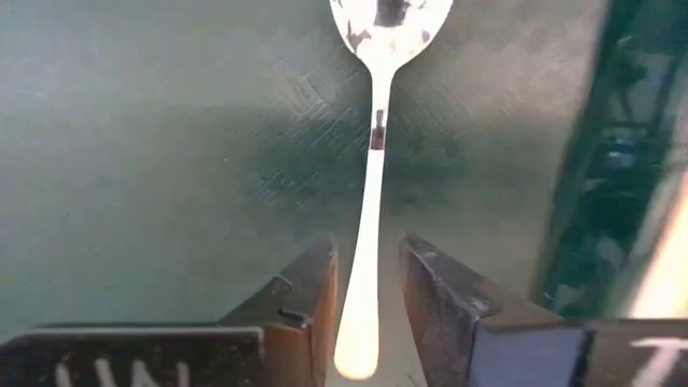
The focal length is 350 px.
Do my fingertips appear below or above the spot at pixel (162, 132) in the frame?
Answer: The fingertips appear below the spot at pixel (162, 132) in the frame.
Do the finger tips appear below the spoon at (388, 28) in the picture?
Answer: Yes.
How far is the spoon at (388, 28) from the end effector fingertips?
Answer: The spoon at (388, 28) is 6.9cm away.
